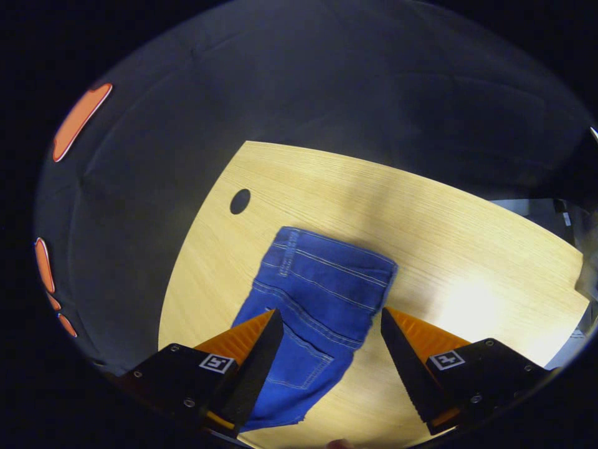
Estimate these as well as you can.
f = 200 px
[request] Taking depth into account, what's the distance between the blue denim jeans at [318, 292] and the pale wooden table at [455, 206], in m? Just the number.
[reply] 0.19
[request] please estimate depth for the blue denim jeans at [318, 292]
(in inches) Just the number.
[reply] 8
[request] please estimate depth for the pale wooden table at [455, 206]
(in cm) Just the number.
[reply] 17
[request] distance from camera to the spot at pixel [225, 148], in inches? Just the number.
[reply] 15
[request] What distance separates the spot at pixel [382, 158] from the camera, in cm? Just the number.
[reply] 53
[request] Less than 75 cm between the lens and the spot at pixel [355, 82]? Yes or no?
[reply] yes
